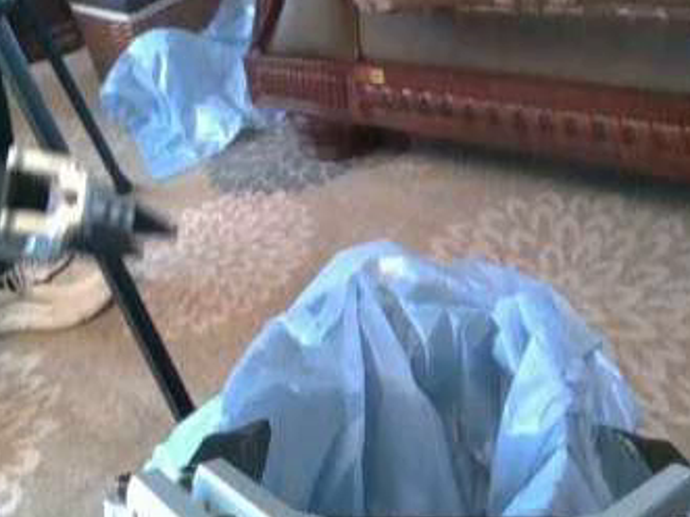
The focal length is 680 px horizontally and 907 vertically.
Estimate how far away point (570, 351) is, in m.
0.387
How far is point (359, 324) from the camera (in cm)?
43.7
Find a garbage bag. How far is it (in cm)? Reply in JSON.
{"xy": [174, 88], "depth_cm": 149.1}
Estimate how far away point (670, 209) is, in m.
0.959
